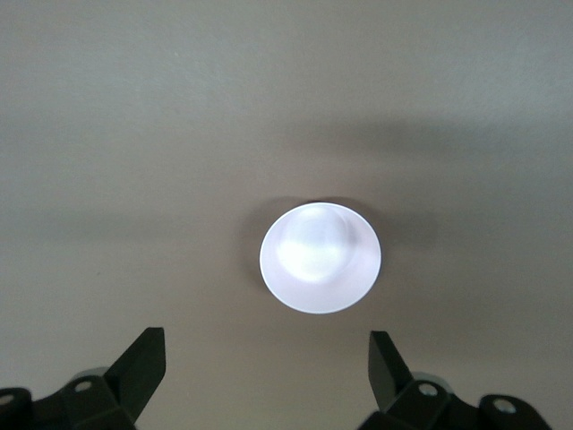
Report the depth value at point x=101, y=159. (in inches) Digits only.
13.8
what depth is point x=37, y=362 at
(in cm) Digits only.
42.3
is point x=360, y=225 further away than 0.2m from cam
yep
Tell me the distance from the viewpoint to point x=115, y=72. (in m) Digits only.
0.327
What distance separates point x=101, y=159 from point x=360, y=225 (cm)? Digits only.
27.2
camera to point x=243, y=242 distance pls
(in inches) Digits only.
14.8
